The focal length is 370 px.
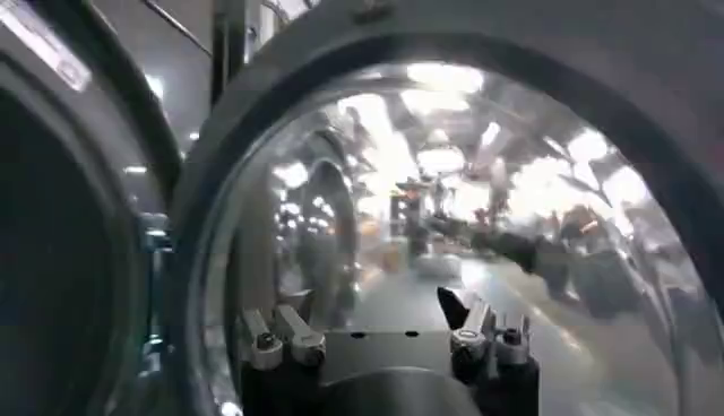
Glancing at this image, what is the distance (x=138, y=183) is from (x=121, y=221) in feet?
0.13

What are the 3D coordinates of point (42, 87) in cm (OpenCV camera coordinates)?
(-24.9, -9.7, 28.8)

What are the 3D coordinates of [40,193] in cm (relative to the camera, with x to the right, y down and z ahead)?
(-26.2, -1.5, 30.1)

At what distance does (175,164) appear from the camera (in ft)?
1.33

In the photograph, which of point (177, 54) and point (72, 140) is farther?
point (177, 54)

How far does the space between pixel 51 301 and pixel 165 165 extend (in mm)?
157

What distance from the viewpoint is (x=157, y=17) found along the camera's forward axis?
16.02 inches

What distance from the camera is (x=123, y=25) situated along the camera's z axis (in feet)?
1.19

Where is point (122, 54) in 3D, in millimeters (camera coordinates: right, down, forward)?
(-222, -146, 342)

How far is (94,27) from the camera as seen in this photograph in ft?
1.04

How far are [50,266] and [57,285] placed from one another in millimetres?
18

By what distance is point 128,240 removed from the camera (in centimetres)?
35.1

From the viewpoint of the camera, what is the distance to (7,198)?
0.939 ft

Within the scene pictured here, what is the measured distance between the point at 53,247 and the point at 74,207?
36 millimetres

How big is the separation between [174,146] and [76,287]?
16.7 centimetres

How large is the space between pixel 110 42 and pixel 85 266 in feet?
0.66

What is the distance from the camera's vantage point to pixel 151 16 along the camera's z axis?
39.7 centimetres

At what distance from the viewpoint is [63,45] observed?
0.971 feet

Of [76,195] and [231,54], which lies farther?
[231,54]

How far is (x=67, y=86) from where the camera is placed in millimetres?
301
